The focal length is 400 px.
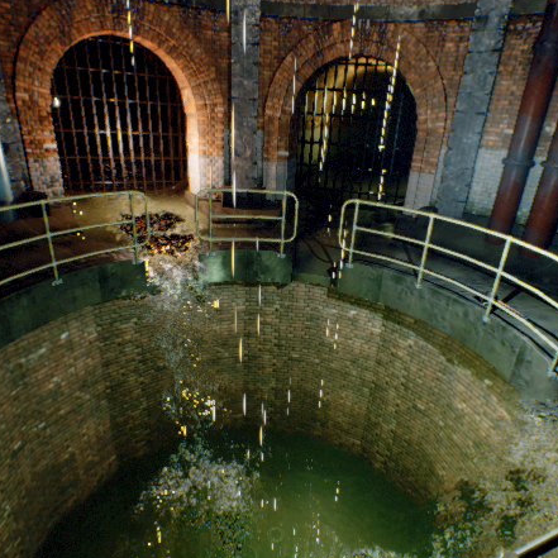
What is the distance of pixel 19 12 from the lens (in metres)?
8.28

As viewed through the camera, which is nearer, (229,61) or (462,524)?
(462,524)

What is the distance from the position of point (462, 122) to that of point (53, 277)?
8865 mm

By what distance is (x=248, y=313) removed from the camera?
9336mm

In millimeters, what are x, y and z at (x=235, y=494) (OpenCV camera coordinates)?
(-1224, 6230, 11436)

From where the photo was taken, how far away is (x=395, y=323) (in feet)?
26.8

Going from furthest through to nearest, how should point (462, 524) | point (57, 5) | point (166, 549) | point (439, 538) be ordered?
point (166, 549), point (57, 5), point (439, 538), point (462, 524)

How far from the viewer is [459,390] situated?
7114mm

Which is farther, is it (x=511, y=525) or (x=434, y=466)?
(x=434, y=466)

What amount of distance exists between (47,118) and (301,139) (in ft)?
24.5

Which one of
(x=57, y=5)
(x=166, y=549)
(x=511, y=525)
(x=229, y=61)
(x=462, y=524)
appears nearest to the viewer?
(x=511, y=525)

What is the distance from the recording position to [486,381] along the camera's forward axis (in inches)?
256

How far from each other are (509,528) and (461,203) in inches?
267

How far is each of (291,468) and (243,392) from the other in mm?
2789

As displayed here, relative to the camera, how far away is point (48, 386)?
7.17 m

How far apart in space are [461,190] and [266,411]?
285 inches

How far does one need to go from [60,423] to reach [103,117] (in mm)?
19828

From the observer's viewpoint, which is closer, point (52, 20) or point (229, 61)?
point (52, 20)

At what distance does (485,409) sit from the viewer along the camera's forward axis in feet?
21.5

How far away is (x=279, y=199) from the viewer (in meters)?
11.6

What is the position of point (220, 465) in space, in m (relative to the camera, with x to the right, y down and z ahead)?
(-1.57, 5.09, 10.85)

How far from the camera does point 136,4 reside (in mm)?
9181

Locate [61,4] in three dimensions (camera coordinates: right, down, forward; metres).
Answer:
(-4.33, -5.46, 8.54)
